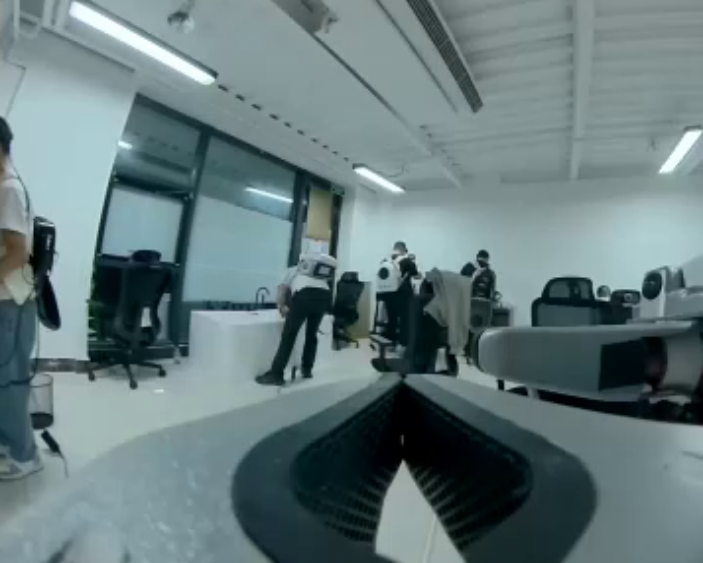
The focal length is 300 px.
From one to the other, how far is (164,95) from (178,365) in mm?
2753

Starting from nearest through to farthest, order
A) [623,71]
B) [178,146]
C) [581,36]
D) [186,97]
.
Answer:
[581,36] → [623,71] → [186,97] → [178,146]

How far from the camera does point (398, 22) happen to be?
1.35 m

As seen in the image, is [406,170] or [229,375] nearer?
[229,375]

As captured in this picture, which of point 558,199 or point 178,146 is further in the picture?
point 558,199

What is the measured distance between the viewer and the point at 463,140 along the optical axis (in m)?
3.35

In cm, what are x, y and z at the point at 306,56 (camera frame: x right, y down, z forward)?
(-45.3, -191.1, 212.6)

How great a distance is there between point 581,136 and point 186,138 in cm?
447.0

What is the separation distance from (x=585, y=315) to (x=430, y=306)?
935 mm

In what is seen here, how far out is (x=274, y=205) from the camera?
4128 mm

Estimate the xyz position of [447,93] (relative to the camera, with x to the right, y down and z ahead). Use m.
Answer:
(0.761, -1.523, 2.023)

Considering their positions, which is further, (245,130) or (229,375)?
(245,130)

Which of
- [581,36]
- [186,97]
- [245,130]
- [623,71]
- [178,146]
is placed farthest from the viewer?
[245,130]

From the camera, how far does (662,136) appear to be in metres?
2.07

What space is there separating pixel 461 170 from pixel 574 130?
6.683 feet

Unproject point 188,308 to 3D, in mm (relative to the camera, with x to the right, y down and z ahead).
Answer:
(-1838, 337, 3260)

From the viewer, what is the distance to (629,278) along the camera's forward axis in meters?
3.06

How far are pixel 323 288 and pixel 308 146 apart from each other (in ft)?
7.36

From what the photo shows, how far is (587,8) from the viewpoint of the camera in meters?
0.96

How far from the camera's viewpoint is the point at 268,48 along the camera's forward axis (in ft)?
6.74

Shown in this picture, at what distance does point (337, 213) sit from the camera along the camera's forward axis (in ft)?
16.89

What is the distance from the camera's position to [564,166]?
3.47 m

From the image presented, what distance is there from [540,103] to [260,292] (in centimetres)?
402.9
